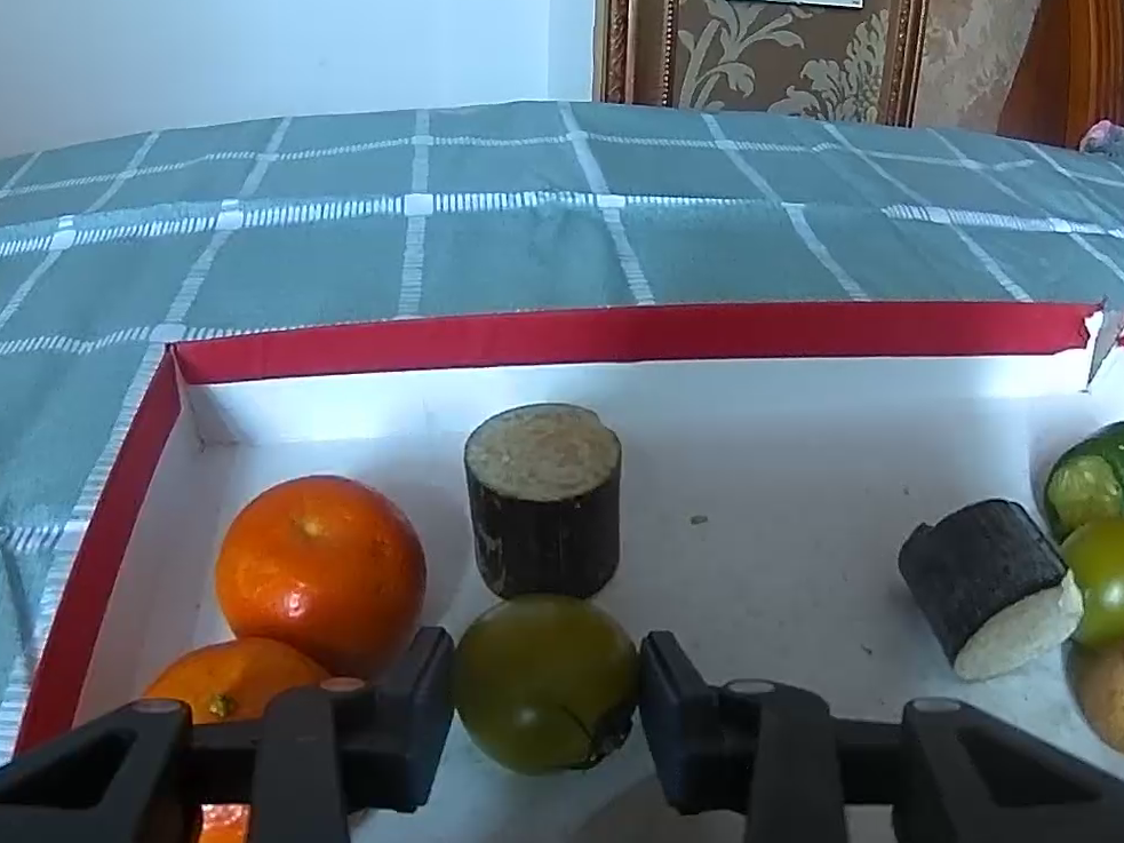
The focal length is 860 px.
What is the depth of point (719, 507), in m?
0.220
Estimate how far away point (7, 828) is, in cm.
6.0
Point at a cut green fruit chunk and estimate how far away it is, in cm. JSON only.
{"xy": [1119, 474], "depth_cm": 19.2}
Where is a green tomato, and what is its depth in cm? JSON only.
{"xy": [542, 685], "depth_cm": 13.2}
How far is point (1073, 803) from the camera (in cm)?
6.5
